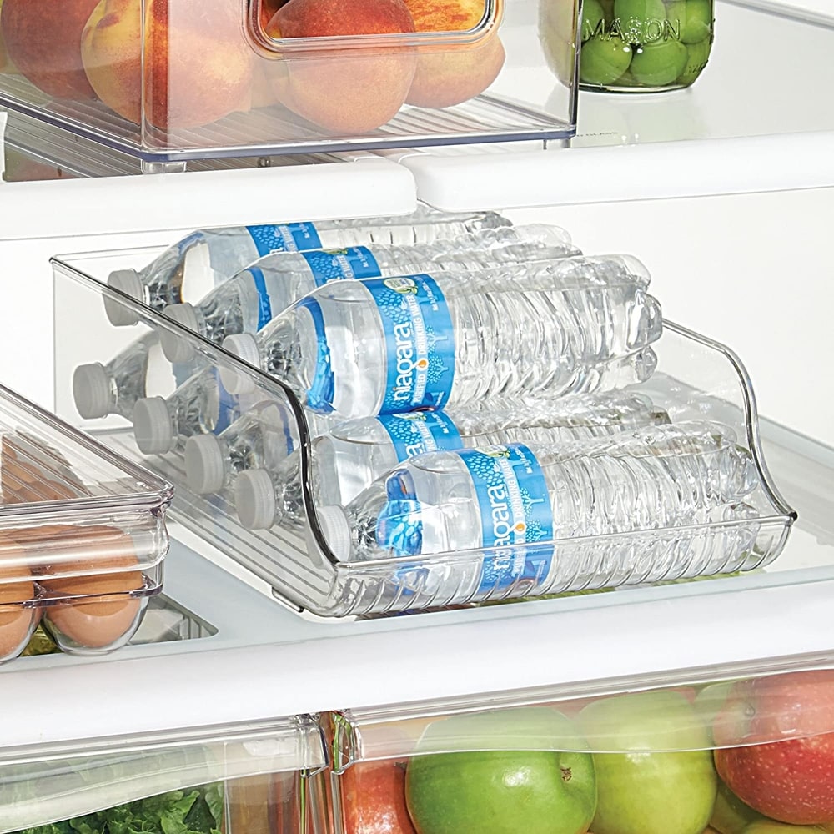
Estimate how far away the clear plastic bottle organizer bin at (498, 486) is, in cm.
148.4
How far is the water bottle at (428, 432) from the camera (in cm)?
149.3
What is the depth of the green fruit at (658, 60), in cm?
152.8
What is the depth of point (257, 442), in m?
1.485
